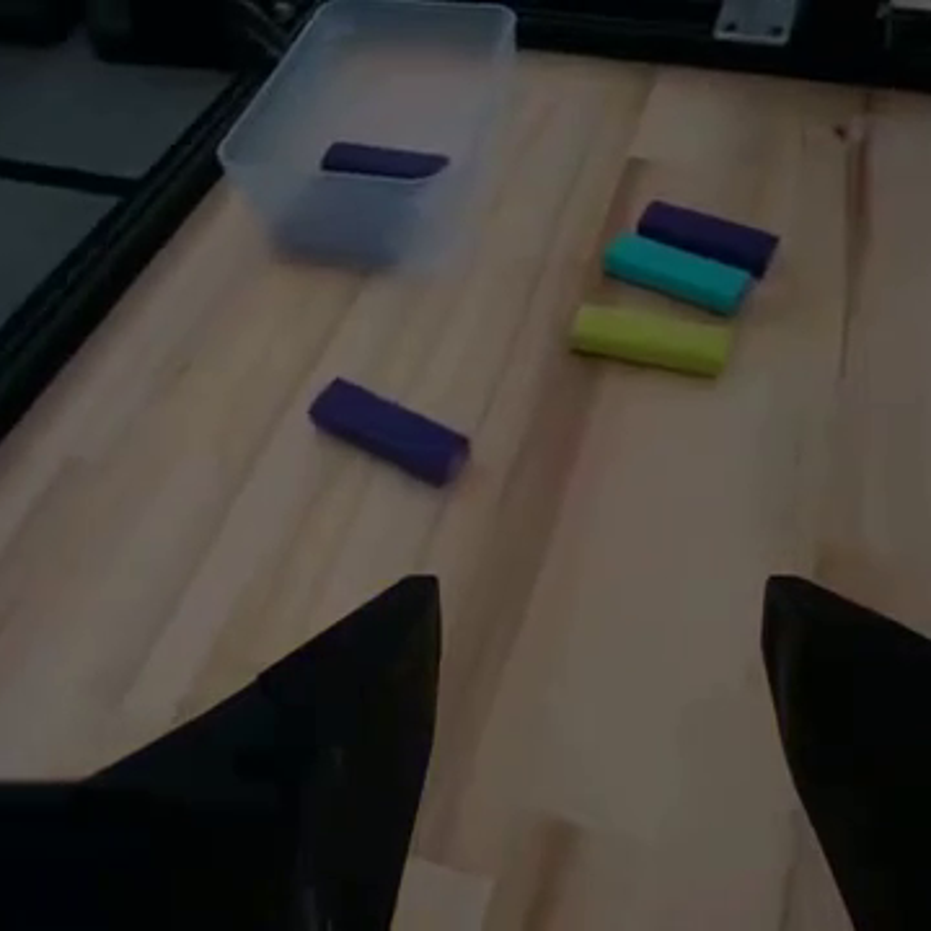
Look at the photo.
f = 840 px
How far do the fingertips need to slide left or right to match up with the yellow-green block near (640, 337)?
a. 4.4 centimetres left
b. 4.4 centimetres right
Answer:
b. 4.4 centimetres right
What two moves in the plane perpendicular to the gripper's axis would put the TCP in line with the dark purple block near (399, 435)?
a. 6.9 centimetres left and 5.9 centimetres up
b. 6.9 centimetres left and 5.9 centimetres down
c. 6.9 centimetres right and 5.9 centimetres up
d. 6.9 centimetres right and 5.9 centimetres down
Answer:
b. 6.9 centimetres left and 5.9 centimetres down
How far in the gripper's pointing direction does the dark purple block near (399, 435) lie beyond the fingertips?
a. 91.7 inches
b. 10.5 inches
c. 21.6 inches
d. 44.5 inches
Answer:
b. 10.5 inches
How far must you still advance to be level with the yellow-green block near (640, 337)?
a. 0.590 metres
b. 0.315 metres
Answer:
b. 0.315 metres
